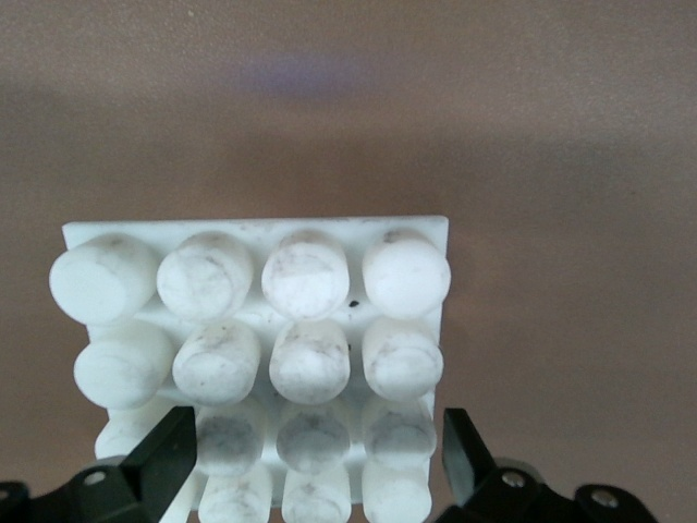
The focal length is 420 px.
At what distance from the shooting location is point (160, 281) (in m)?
0.128

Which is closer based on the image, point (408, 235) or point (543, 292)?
point (408, 235)

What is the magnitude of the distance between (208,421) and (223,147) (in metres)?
0.094

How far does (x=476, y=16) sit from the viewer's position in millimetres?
126

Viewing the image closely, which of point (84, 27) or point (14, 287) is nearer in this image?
point (84, 27)

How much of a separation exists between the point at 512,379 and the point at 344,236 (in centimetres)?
9.3

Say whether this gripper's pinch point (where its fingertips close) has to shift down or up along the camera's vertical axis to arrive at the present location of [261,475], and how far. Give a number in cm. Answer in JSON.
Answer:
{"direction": "down", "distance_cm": 2.6}

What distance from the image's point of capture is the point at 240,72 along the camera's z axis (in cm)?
12.8

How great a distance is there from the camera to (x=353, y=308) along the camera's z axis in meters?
0.154

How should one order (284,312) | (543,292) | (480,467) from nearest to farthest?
(480,467) < (284,312) < (543,292)

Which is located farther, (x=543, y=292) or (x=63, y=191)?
(x=543, y=292)

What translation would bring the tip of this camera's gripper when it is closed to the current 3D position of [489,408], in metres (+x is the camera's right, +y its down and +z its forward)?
(0.069, 0.001, 0.012)

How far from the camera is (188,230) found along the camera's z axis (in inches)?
5.49

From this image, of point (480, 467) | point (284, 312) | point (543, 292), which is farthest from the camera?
point (543, 292)

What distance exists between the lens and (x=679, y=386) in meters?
0.176

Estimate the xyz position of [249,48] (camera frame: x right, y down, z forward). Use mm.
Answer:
(-31, -65, 126)

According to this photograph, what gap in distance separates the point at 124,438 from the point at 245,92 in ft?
0.409

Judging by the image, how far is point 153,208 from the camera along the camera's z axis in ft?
0.463

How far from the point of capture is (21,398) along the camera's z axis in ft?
0.534

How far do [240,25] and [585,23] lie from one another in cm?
10.5

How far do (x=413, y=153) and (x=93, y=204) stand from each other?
10.8 cm

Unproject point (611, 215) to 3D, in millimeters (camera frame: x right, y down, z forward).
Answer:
(93, -17, 149)

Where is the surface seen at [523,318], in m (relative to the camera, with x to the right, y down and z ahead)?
(0.066, 0.021, 0.162)

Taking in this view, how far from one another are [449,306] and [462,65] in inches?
3.27

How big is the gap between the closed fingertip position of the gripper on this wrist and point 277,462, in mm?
32

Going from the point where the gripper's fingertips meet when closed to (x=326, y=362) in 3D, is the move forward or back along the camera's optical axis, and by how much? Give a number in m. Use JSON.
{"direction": "back", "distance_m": 0.025}

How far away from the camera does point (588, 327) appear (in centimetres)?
16.4
